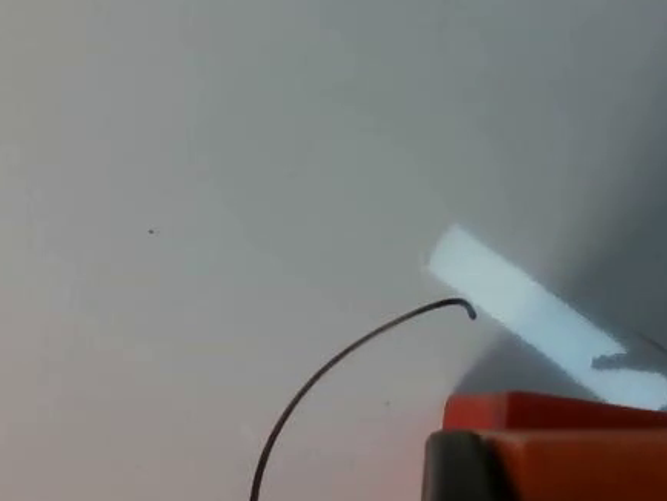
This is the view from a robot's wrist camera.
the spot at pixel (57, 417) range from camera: 20.0 cm
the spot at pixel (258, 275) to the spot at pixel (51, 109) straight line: 6.0 cm
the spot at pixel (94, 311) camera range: 20.4 cm
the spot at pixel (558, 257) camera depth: 21.4 cm
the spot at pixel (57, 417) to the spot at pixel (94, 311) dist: 2.3 cm
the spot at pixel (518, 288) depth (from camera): 21.2 cm
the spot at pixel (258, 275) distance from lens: 20.8 cm
